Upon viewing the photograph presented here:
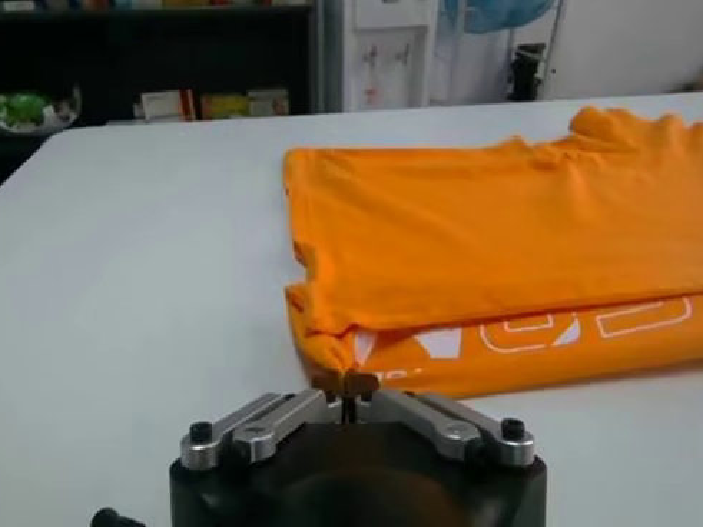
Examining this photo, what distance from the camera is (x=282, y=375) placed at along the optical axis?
0.777 ft

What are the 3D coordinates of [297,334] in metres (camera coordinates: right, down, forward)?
(-0.030, 0.039, 0.255)

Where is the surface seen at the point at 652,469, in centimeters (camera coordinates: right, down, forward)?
(12.2, 8.4, 19.8)

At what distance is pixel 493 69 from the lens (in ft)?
6.457

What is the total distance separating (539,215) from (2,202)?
1.493 feet

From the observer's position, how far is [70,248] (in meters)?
0.330

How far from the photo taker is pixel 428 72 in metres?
1.539

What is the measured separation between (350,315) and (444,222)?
0.138 m

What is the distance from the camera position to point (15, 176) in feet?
1.440

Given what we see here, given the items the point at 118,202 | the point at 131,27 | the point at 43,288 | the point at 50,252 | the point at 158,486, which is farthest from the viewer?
the point at 131,27

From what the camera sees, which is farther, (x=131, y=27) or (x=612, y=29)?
(x=612, y=29)

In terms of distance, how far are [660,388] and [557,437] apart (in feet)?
0.214

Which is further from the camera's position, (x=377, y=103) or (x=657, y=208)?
(x=377, y=103)

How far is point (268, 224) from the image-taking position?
1.201 ft

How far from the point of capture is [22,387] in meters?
0.222

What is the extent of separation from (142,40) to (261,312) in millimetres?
1682

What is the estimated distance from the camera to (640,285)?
30.2cm

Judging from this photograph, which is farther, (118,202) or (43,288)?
(118,202)

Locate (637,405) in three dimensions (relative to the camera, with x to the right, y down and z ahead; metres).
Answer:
(0.132, 0.066, 0.225)

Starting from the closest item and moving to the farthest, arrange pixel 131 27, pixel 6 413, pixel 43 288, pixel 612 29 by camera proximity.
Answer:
pixel 6 413 → pixel 43 288 → pixel 131 27 → pixel 612 29

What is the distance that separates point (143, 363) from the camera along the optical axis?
23.8cm

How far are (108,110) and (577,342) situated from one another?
73.17 inches

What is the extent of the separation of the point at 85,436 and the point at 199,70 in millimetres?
1728
